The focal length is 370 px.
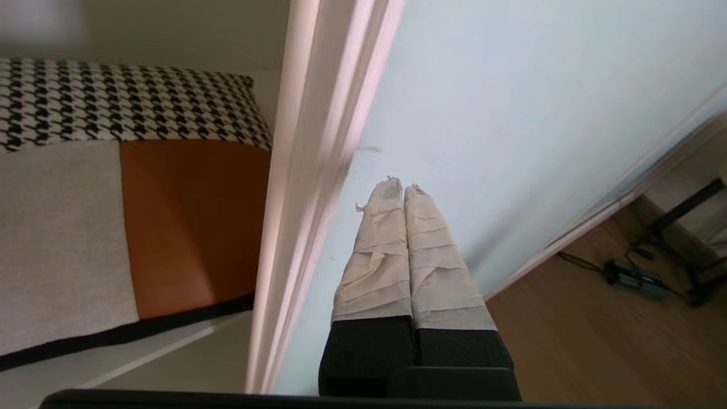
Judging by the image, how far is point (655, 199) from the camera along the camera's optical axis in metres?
1.610

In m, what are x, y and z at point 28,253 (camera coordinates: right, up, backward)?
(-0.278, -0.035, -0.304)

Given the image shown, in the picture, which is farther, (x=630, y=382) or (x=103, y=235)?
(x=630, y=382)

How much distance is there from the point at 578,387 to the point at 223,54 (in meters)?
1.293

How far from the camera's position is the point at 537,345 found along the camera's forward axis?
117.6 centimetres

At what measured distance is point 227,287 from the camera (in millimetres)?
399

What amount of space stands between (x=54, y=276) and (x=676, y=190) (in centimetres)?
197.9

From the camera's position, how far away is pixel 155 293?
1.156 feet

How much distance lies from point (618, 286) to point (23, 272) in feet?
5.444

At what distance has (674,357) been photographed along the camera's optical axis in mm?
1239

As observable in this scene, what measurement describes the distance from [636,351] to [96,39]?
5.384 ft

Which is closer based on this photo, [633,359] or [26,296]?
[26,296]

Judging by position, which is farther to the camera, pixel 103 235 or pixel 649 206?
pixel 649 206

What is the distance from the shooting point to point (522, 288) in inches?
51.14

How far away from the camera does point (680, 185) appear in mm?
1504

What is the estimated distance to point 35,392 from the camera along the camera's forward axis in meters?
0.371

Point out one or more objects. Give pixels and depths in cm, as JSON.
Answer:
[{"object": "patchwork cushion", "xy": [114, 187], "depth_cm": 37.7}]

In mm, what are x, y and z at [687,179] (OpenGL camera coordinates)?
(1297, 129, -1473)
